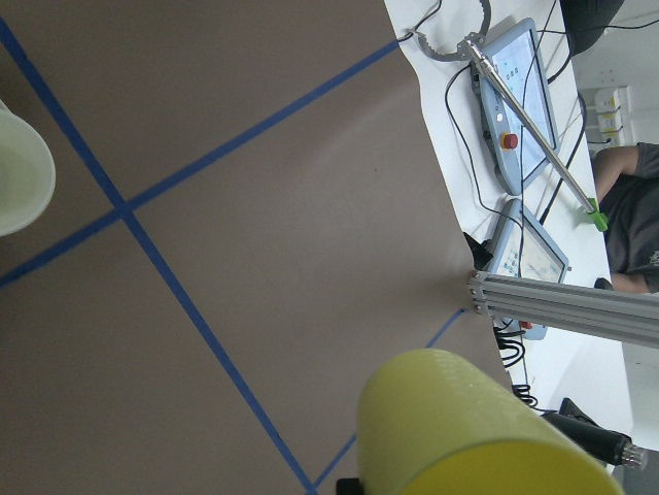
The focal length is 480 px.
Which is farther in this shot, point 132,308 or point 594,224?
point 594,224

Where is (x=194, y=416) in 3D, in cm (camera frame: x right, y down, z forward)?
(-13.1, 16.0, 46.3)

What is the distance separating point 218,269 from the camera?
0.467 meters

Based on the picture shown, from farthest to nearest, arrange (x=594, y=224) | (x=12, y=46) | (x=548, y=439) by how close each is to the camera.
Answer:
(x=594, y=224), (x=12, y=46), (x=548, y=439)

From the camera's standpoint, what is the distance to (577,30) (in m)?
1.169

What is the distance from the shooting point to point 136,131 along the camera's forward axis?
1.336ft

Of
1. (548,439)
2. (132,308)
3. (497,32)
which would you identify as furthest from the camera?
(497,32)

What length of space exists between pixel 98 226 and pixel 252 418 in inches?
9.95

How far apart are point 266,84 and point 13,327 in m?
0.311

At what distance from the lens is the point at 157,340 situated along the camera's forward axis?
433mm

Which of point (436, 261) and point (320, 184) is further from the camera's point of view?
point (436, 261)

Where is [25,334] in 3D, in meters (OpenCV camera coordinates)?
(-0.233, 0.065, 0.366)

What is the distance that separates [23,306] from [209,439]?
0.217 meters

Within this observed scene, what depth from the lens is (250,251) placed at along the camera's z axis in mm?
489

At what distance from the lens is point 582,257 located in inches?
49.74

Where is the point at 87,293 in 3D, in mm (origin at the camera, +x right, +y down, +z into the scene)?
(-199, 35, 392)

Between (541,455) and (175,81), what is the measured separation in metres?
0.401

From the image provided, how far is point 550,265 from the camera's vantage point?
1084mm

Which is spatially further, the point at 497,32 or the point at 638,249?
the point at 638,249

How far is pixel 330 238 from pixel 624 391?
1.511 metres

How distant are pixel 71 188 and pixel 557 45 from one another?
107.5cm

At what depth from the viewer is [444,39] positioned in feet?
2.699

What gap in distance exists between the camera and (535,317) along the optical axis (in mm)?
687
